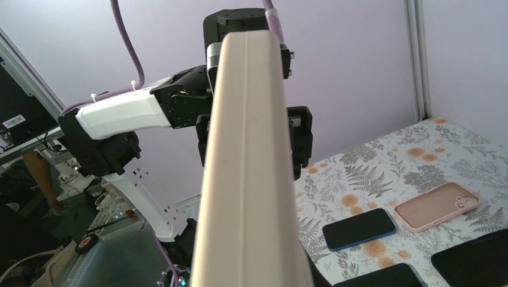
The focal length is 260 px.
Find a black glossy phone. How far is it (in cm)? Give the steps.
Pixel: (369, 225)
Edge pixels: (325, 240), (391, 219)
Span in pixels = sqrt((391 - 325)^2 + (240 - 219)^2) = 69 px
Actual span ≈ 14.9 cm
Depth = focal length * actual span / span in pixels = 260 * 14.9 / 69 = 56.1 cm
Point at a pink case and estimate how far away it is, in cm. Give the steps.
Pixel: (447, 200)
Edge pixels: (402, 221), (470, 191)
Span in pixels = sqrt((470 - 402)^2 + (221 - 191)^2) = 74 px
Actual span ≈ 15.8 cm
Depth = focal length * actual span / span in pixels = 260 * 15.8 / 74 = 55.5 cm
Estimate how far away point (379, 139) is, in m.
0.807
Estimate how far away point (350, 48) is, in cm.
73.6
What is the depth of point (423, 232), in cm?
50.9
